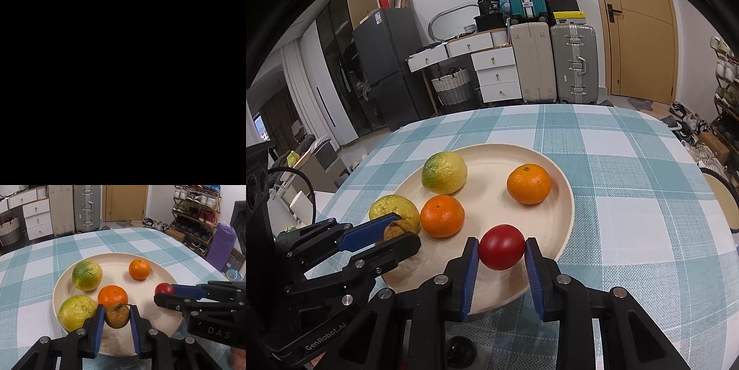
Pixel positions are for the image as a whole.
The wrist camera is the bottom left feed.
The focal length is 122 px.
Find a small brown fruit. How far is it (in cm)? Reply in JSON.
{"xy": [117, 316], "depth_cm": 11.2}
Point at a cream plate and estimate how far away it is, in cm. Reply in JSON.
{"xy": [120, 268], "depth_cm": 30.3}
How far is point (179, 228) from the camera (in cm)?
172.8
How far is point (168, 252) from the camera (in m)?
0.405
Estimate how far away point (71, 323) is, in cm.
12.6
